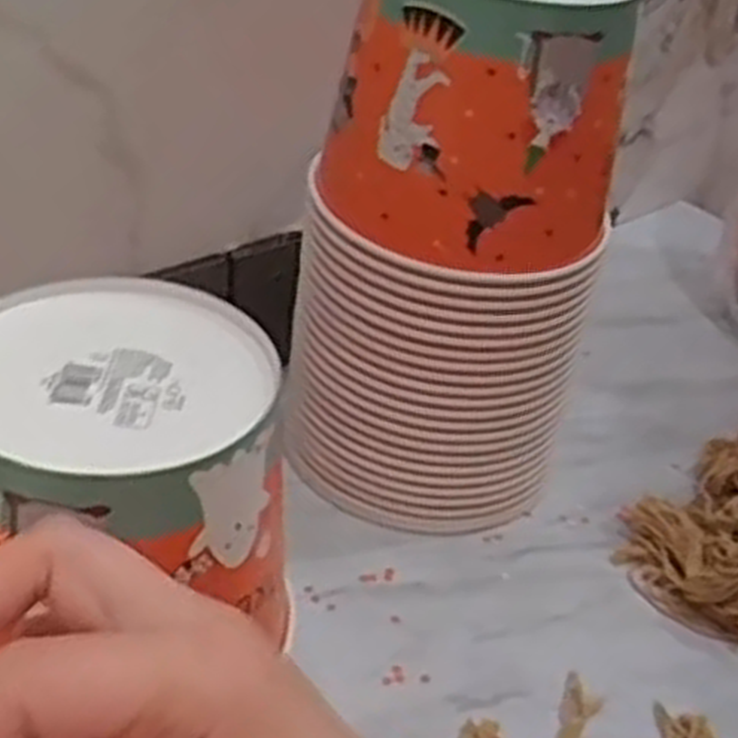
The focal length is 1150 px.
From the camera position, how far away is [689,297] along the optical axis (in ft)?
2.996

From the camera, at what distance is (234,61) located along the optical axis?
0.643 m

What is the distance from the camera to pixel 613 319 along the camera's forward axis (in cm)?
85.3

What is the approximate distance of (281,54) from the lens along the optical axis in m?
0.636

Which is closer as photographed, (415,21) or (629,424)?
(415,21)

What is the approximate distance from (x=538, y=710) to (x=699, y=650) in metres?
0.101

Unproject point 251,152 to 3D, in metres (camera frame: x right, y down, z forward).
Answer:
(-0.070, -0.128, 0.675)

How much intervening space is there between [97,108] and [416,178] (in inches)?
7.09

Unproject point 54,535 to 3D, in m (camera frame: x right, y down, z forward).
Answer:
(-0.074, 0.039, 0.272)

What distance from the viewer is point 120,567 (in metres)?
0.275

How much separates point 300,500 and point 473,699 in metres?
0.151

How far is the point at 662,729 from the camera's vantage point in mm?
561

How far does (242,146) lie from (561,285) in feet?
0.711

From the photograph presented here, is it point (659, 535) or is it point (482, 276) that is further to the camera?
point (659, 535)

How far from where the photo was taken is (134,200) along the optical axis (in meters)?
0.627

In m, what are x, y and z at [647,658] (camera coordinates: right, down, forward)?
(0.141, 0.146, 0.596)

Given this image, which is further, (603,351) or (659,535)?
(603,351)

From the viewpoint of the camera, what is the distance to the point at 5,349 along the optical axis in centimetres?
44.6

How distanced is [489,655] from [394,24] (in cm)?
31.2

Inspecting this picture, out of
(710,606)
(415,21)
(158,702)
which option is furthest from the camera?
(710,606)

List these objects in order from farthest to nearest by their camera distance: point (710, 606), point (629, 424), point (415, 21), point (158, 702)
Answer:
point (629, 424) > point (710, 606) > point (415, 21) > point (158, 702)

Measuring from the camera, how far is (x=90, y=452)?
40.6cm

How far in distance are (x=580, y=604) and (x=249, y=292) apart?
27.3cm
